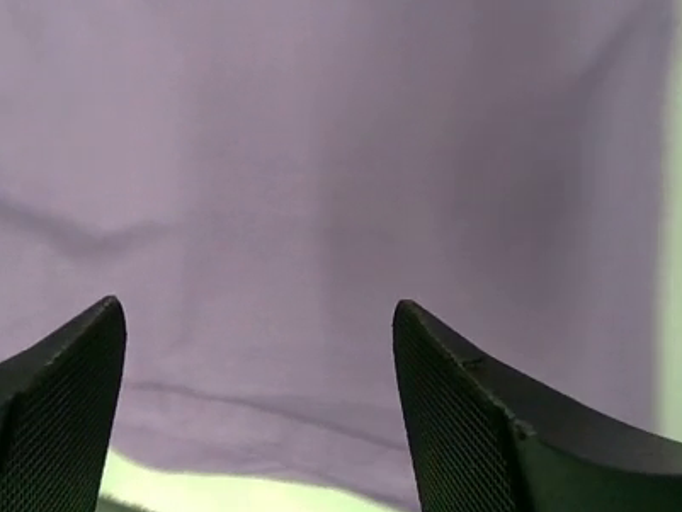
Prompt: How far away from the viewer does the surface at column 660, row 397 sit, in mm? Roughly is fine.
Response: It's roughly 214 mm from the lens.

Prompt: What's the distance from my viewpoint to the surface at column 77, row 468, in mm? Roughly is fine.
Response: Close to 109 mm.

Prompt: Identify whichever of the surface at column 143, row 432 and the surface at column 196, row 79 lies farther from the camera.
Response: The surface at column 143, row 432 is further away.

